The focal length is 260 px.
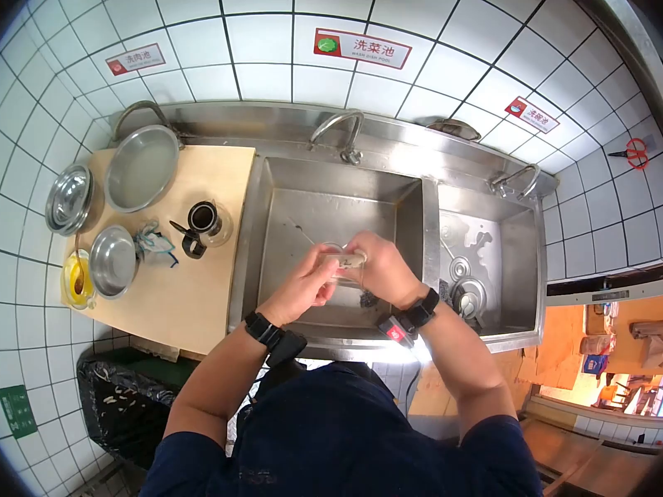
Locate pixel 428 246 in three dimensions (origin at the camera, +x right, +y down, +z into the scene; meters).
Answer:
(0.286, -0.004, 0.716)

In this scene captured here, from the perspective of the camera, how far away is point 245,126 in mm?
716

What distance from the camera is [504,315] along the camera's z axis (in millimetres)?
915

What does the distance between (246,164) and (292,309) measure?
0.490m

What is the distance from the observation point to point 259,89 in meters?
0.597

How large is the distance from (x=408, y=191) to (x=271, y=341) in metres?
0.707

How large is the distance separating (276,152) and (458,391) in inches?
29.56

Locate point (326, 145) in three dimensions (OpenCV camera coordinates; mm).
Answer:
(-16, -316, 737)

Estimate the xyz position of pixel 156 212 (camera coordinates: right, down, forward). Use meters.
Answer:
(-0.522, -0.105, 0.625)

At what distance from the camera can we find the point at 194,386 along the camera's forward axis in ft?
1.001

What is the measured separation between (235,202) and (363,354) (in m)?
1.192

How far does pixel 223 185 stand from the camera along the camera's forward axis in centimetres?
65.2

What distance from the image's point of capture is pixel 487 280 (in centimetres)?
96.1

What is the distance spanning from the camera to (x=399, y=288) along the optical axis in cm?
36.8

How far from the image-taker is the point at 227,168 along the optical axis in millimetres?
663

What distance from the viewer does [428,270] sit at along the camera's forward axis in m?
0.704

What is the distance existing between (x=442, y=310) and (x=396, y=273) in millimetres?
94

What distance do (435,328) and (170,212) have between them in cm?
72.0
